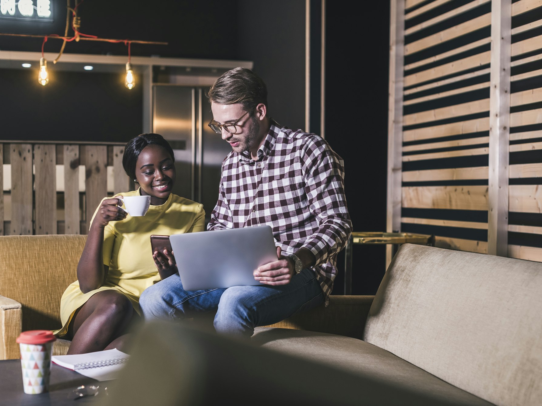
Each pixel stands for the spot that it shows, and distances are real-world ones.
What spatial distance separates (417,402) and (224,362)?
15cm

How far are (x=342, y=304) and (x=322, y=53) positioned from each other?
7.49 ft

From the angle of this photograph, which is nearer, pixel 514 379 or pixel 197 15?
pixel 514 379

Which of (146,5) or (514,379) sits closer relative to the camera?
(514,379)

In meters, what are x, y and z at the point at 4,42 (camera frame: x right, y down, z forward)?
(-2.92, -1.76, 5.98)

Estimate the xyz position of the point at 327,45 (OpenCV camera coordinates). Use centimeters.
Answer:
(41, -114, 388)

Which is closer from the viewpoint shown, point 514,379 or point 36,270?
point 514,379

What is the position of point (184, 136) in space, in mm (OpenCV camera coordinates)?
(-912, -711, 5739)

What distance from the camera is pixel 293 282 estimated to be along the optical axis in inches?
75.0

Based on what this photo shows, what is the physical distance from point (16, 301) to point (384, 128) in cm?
277

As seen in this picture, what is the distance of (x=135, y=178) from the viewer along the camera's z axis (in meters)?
2.39

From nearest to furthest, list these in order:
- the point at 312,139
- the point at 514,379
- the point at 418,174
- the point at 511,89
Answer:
1. the point at 514,379
2. the point at 312,139
3. the point at 511,89
4. the point at 418,174

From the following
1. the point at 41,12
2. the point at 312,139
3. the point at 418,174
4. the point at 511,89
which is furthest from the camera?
the point at 41,12

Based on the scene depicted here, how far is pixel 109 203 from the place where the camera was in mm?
2058

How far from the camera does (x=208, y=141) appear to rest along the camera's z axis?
5.79 m

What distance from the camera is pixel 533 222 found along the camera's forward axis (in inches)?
105

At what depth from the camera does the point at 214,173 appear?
19.1 ft

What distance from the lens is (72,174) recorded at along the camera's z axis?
5188 millimetres

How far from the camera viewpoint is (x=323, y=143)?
81.2 inches

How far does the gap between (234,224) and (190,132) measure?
11.7 ft

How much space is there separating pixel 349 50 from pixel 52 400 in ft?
10.6

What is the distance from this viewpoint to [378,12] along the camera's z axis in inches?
155

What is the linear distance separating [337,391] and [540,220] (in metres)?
2.56
